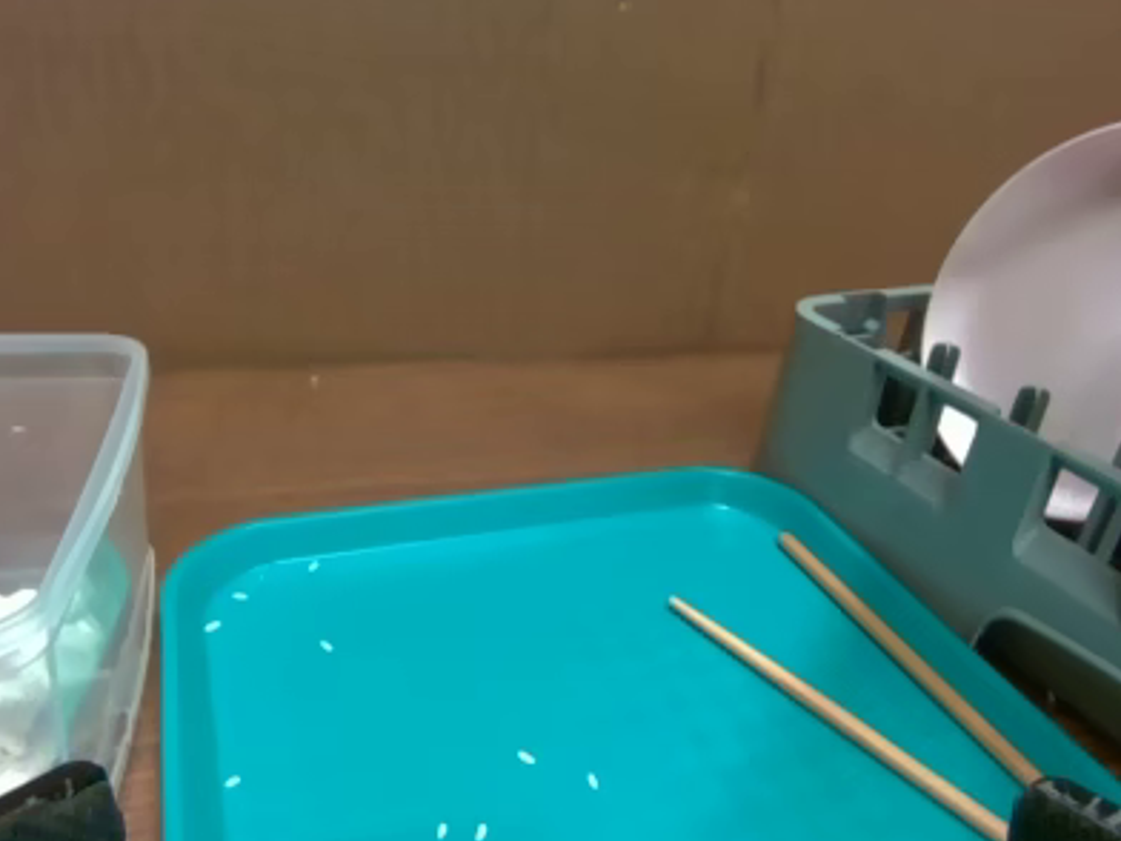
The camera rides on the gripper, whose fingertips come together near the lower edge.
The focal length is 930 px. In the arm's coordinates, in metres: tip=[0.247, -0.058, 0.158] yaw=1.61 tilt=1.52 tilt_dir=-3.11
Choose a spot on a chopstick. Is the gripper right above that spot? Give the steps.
Chopstick: pixel (799, 687)
Spot straight below the gripper: below the picture
Offset right in the picture ≈ 0.106 m
Offset up in the picture ≈ 0.210 m
Picture right, in the arm's axes = (cos(yaw), sin(yaw)) = (cos(1.61), sin(1.61)) = (-0.039, 0.999)
Picture up, in the arm's axes = (-sin(yaw), cos(yaw)) = (-0.999, -0.039)
Move = offset right · picture right + offset up · picture up = 0.106 · (-0.039, 0.999) + 0.210 · (-0.999, -0.039) = (-0.214, 0.098) m
New position = tip + move = (0.247, -0.058) + (-0.214, 0.098) = (0.033, 0.040) m
Distance to move = √((-0.214)² + 0.098²) = 0.235 m
Lined up (within 0.02 m)? 0.235 ≥ 0.02, so no
